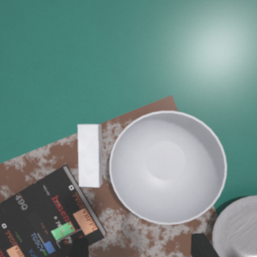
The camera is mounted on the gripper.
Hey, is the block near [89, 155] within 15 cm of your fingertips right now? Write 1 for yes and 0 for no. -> 0
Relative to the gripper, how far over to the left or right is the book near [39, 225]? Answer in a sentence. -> Centering the tool tip on the book near [39, 225] calls for a sideways translation of 6.6 in to the left.
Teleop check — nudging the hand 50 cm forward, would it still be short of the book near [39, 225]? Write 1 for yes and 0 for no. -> 0
